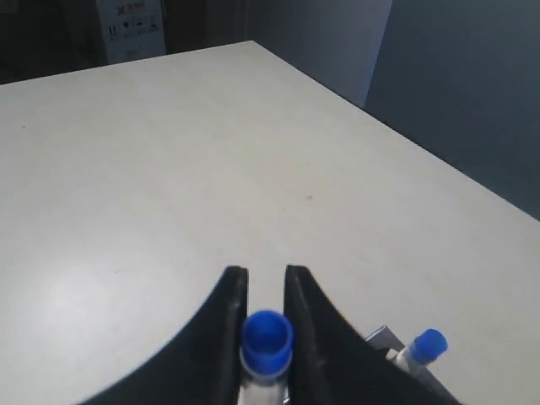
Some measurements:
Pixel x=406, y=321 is 0cm above the table.
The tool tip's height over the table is 19cm.
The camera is 29cm above the table.
